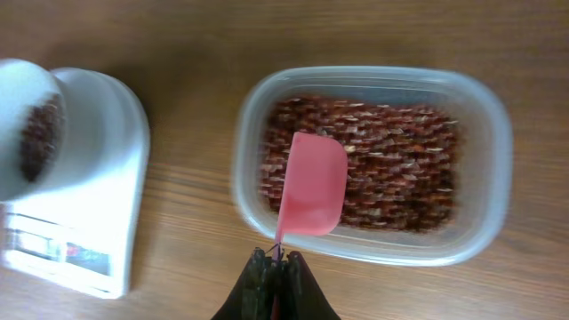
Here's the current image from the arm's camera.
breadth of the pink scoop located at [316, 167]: 1.0 in
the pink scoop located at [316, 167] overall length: 1.7 in
